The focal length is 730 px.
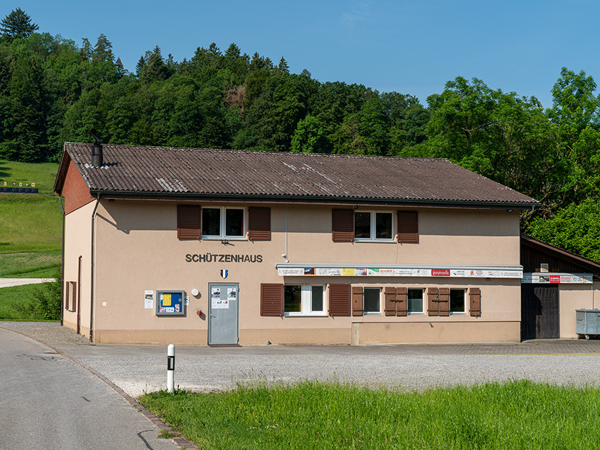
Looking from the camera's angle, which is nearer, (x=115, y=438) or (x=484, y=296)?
(x=115, y=438)

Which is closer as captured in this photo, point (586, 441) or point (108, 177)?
point (586, 441)

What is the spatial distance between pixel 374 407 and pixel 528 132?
35.7 m

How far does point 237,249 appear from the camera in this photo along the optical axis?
908 inches

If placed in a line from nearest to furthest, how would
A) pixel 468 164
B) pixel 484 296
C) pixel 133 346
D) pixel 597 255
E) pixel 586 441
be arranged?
pixel 586 441, pixel 133 346, pixel 484 296, pixel 597 255, pixel 468 164

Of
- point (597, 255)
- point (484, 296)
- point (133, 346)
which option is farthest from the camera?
point (597, 255)

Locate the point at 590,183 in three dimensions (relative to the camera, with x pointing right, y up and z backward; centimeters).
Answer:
(1671, 237, -4240)

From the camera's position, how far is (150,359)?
17242 mm

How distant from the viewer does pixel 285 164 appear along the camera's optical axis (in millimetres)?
27229

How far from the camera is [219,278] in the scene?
74.8 feet

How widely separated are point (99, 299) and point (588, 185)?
1222 inches

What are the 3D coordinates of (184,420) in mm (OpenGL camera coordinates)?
(-1490, -2527, -9422)

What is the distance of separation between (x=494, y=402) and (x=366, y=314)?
1355cm

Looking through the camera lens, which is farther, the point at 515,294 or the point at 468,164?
the point at 468,164

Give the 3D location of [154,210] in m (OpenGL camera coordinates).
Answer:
(-4.45, 0.43, -22.38)

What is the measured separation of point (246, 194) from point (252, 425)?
13.9 meters

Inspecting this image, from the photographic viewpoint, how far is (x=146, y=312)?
22.0 meters

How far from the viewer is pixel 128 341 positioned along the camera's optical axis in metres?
21.8

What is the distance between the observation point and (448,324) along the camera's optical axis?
25.0 meters

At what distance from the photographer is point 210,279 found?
2268cm

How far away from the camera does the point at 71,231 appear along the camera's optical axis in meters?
28.1

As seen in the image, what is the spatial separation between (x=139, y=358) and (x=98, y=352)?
193 centimetres

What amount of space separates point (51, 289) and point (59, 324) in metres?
6.33
